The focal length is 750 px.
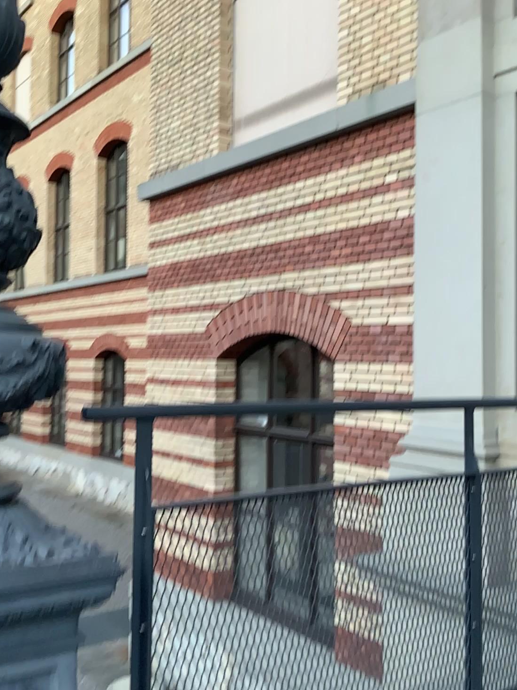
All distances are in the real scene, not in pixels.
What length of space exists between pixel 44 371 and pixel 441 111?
13.5 feet

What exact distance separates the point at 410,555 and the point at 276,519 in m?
0.49

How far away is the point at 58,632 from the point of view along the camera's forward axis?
1276 millimetres

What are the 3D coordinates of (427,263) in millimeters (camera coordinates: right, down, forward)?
(1100, -534, 4857)

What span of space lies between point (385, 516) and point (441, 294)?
3006mm

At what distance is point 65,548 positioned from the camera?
1.29m

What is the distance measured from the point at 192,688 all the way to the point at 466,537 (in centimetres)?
95

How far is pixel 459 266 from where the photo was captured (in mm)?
4705

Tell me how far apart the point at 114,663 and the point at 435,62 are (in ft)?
14.3

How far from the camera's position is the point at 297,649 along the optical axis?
182cm

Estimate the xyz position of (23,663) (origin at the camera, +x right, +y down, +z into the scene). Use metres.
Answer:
(-0.39, 0.53, 1.25)

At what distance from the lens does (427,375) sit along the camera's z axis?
484cm

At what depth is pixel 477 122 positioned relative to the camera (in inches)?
185

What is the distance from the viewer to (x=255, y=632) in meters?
1.74

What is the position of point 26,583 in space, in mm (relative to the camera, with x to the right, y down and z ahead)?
(-372, 381, 1207)

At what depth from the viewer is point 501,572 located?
2349 mm

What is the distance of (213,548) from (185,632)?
0.18 meters

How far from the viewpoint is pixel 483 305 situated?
15.2ft
